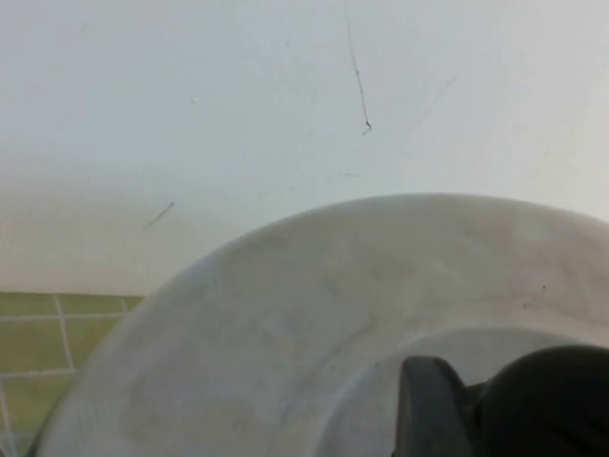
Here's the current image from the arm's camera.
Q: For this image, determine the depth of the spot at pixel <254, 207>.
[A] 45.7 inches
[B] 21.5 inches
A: B
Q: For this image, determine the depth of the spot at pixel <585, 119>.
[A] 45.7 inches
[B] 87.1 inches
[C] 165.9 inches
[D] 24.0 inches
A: D
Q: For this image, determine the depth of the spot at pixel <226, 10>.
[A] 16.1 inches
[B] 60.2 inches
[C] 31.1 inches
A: A
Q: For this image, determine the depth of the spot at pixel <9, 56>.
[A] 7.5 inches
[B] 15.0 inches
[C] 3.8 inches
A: B
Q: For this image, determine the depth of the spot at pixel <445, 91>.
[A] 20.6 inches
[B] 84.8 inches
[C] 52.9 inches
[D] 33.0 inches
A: A
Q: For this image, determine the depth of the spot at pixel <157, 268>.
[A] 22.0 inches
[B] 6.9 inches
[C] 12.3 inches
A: A
